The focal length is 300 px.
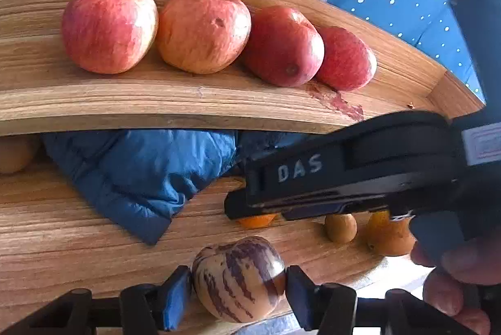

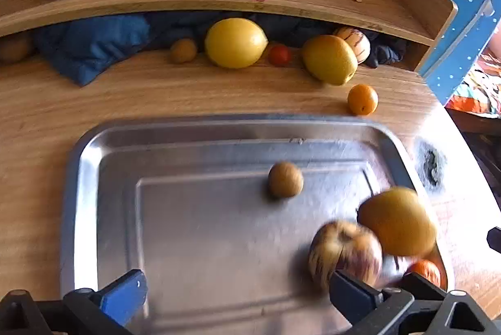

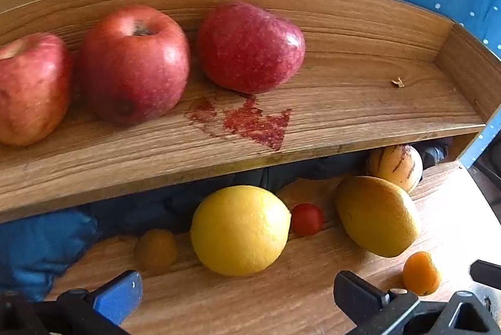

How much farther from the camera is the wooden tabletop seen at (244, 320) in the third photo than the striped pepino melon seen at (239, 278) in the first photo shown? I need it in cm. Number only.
5.3
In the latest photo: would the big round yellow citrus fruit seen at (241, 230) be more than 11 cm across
No
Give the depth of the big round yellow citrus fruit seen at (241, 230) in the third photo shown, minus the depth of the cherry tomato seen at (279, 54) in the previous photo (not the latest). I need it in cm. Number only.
-13.8
